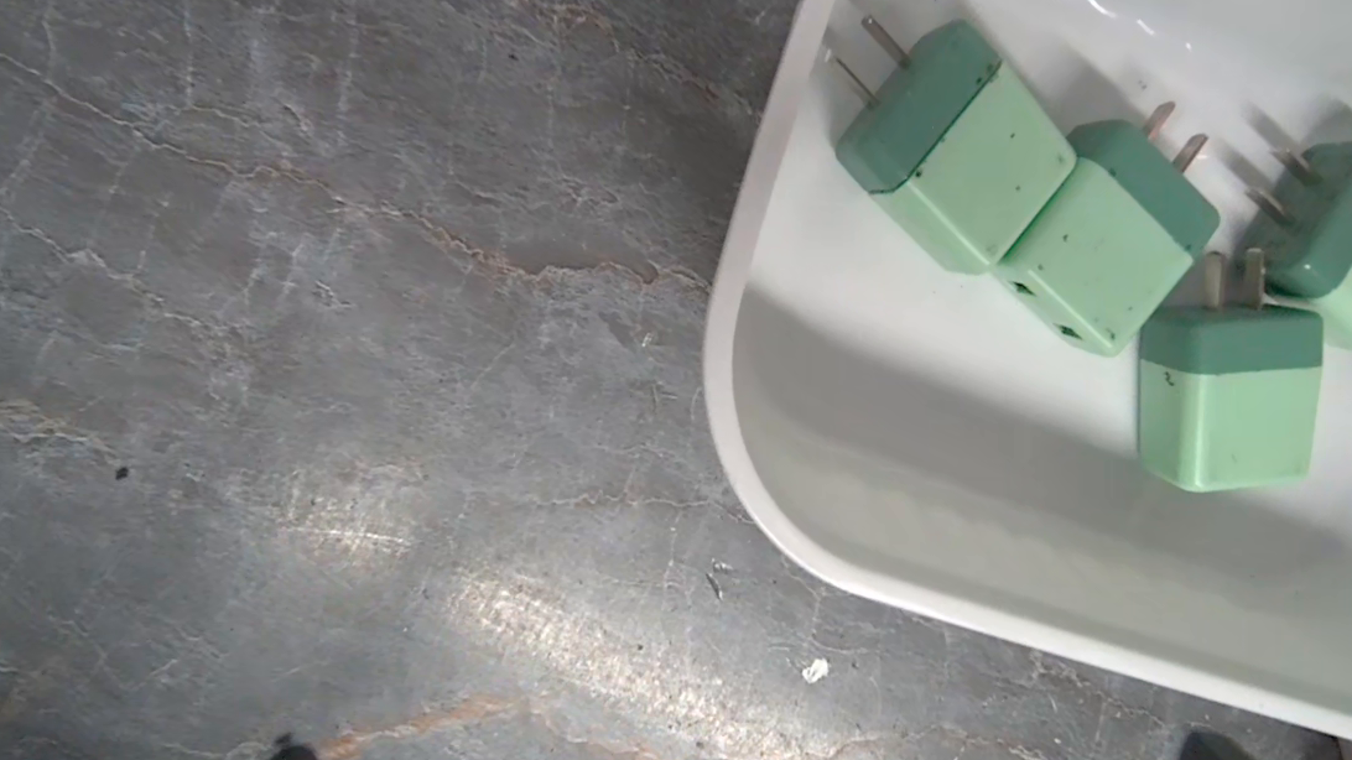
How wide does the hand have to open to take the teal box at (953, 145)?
48 mm.

